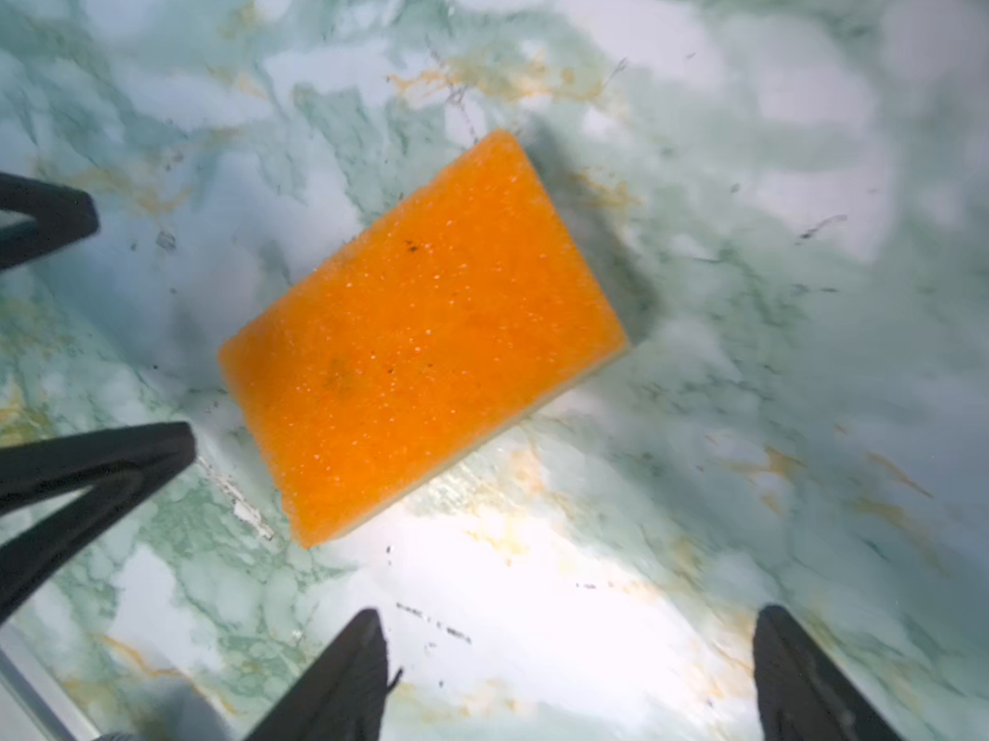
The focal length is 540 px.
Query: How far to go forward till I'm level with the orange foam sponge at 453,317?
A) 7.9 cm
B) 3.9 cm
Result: A
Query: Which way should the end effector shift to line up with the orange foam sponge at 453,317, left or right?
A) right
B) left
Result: B
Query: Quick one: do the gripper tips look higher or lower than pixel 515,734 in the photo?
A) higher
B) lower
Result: A
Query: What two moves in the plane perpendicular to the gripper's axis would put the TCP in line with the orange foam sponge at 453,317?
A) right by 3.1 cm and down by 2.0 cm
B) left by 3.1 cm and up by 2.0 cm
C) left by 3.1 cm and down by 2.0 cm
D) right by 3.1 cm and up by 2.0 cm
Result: B
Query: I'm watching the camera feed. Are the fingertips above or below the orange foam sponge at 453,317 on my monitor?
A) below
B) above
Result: A
